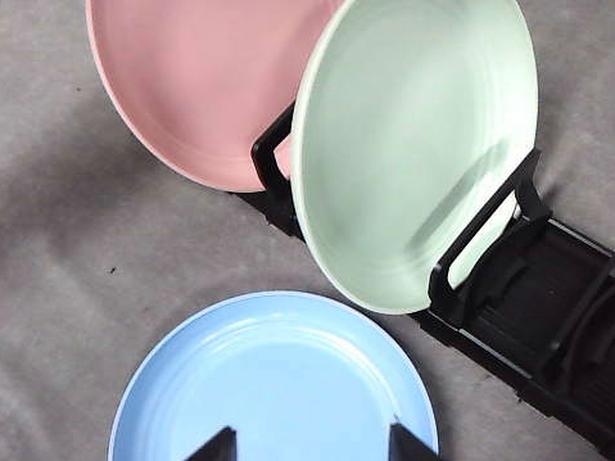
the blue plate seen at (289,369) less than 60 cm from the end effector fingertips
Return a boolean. True
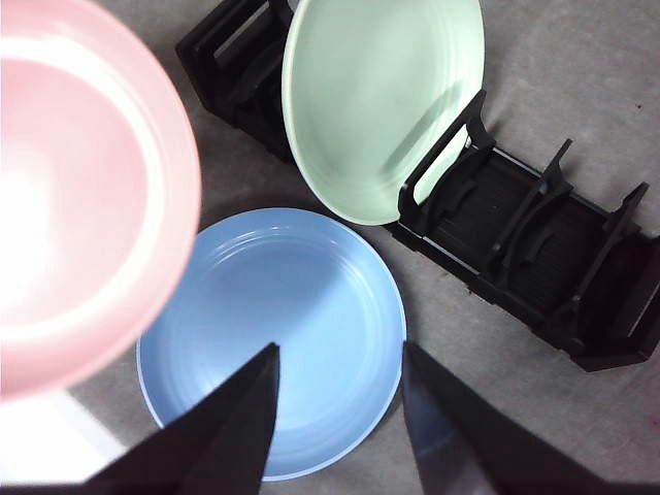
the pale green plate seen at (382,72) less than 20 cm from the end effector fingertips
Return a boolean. False
